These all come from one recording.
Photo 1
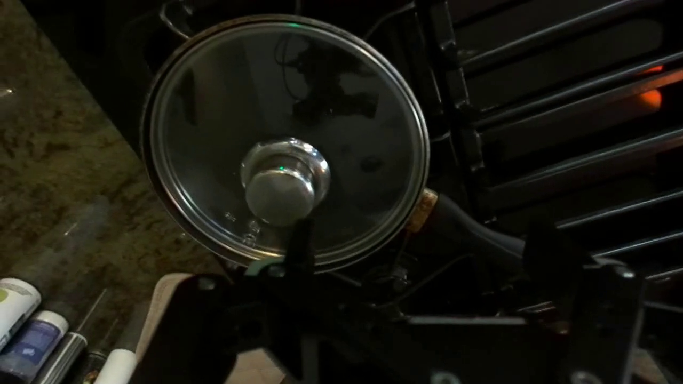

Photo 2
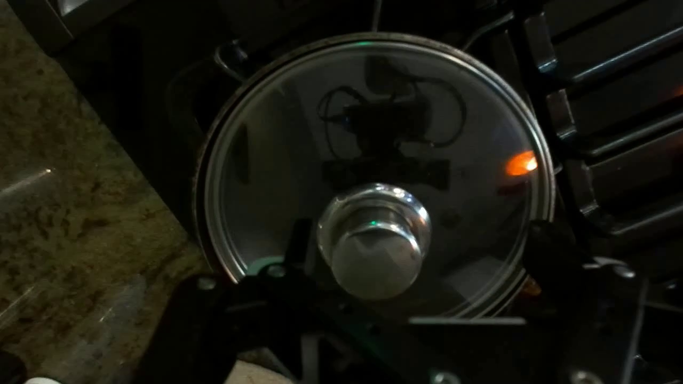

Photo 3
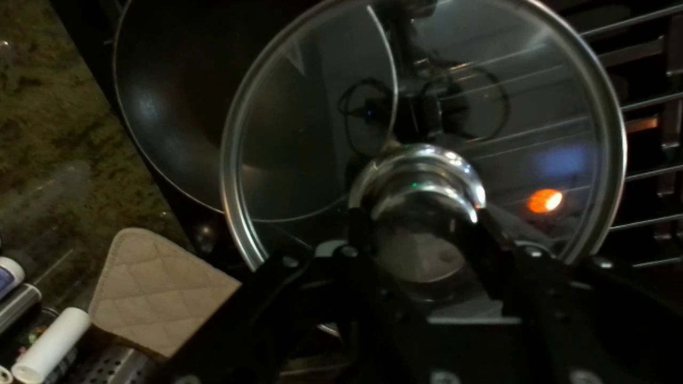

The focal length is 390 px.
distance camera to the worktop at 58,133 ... 41.6cm
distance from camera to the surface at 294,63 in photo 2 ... 18.1cm
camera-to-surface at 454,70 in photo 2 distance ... 18.0cm
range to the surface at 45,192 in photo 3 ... 45.4cm
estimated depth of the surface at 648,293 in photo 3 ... 10.4cm
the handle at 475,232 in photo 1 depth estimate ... 30.3cm
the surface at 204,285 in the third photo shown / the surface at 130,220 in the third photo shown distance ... 11.7cm
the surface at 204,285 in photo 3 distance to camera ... 48.4cm
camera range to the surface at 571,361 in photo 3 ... 7.3cm
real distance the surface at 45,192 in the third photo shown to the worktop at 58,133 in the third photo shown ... 8.5cm
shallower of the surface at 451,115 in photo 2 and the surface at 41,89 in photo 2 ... the surface at 451,115 in photo 2
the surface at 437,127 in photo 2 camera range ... 19.0cm
